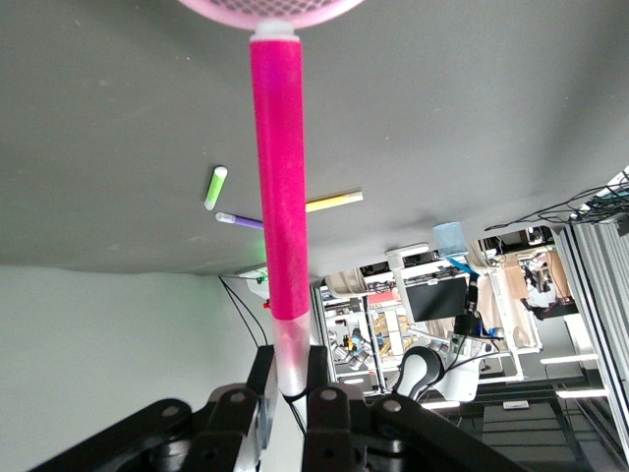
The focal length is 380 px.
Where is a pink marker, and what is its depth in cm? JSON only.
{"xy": [277, 177], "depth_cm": 11.6}
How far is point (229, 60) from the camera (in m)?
0.293
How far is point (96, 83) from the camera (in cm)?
29.2
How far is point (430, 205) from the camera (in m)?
0.860
